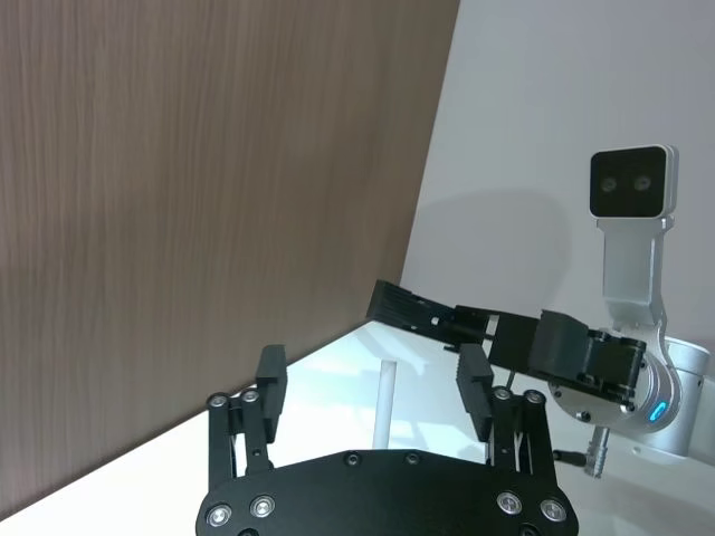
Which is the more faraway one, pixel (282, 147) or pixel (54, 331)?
pixel (282, 147)
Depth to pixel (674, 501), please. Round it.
approximately 48 cm
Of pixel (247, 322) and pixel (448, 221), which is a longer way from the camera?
pixel (448, 221)
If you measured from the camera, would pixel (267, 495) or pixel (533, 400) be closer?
pixel (267, 495)
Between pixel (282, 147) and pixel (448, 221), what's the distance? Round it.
approximately 39 cm
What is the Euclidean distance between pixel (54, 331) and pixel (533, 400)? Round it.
approximately 30 cm
